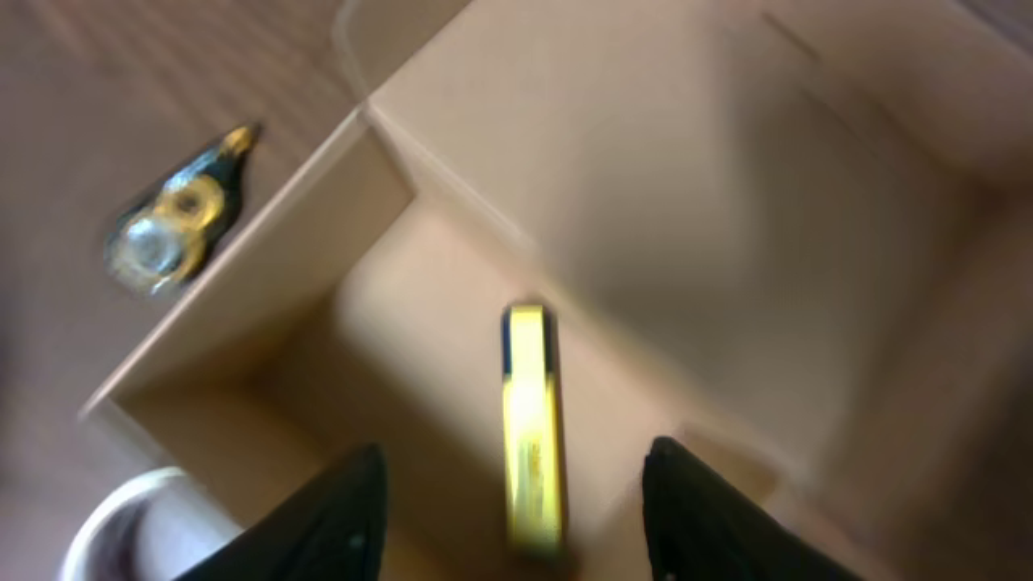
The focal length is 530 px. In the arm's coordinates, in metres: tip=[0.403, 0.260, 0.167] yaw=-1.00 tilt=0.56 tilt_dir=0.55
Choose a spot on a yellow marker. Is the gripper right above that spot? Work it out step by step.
Yellow marker: pixel (528, 354)
Where the gripper would land: (509, 403)
Gap right in the image ≈ 0.008 m
Gap up in the image ≈ 0.023 m
Image right, in the arm's axes = (cos(yaw), sin(yaw)) = (cos(-1.00), sin(-1.00)) = (0.540, -0.841)
Image up, in the arm's axes = (-sin(yaw), cos(yaw)) = (0.841, 0.540)
Move = gap right * image right + gap up * image up = 0.008 * (0.540, -0.841) + 0.023 * (0.841, 0.540) = (0.024, 0.006) m
New position = tip + move = (0.403, 0.260) + (0.024, 0.006) = (0.427, 0.266) m
Length of the move = sqrt(0.024^2 + 0.006^2) = 0.025 m
Lined up (within 0.02 m)? 0.025 >= 0.02, so no
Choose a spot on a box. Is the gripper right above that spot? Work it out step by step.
Box: pixel (615, 158)
Where the gripper would land: (509, 403)
Gap right in the image ≈ 0.035 m
Gap up in the image ≈ 0.089 m
Image right, in the arm's axes = (cos(yaw), sin(yaw)) = (cos(-1.00), sin(-1.00)) = (0.540, -0.841)
Image up, in the arm's axes = (-sin(yaw), cos(yaw)) = (0.841, 0.540)
Move = gap right * image right + gap up * image up = 0.035 * (0.540, -0.841) + 0.089 * (0.841, 0.540) = (0.094, 0.019) m
New position = tip + move = (0.403, 0.260) + (0.094, 0.019) = (0.497, 0.279) m
Length of the move = sqrt(0.094^2 + 0.019^2) = 0.096 m
Lined up (within 0.02 m)? 0.096 >= 0.02, so no
